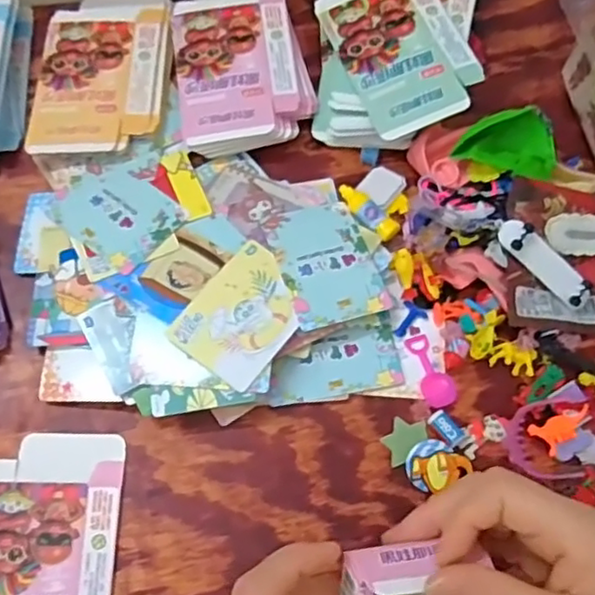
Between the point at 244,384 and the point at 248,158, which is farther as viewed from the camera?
the point at 248,158

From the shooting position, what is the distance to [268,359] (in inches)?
15.04

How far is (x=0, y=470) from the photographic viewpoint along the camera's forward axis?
1.240ft

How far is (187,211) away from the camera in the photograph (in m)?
0.432

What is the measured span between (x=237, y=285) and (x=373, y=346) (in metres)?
0.096

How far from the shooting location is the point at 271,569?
24.5 centimetres

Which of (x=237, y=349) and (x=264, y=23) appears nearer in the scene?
(x=237, y=349)

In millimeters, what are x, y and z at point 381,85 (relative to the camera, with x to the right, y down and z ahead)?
(57, -143, 454)

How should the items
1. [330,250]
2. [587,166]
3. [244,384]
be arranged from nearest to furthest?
1. [244,384]
2. [330,250]
3. [587,166]

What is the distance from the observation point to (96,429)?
39.1cm

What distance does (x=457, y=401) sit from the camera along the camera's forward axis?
40.1 centimetres

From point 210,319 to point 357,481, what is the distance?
13.3 cm

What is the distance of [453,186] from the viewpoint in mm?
444

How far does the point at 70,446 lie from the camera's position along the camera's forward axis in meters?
0.386

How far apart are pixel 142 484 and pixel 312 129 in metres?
0.272

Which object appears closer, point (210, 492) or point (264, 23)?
point (210, 492)

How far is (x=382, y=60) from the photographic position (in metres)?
0.461

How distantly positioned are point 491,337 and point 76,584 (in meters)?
0.292

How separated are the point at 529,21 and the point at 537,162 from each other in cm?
16.1

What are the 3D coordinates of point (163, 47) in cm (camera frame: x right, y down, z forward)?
(-9.8, -18.0, 48.6)

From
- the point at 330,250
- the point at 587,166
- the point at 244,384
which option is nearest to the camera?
the point at 244,384

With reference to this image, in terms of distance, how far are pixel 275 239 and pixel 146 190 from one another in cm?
9.6

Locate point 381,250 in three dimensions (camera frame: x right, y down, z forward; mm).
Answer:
(56, -30, 431)
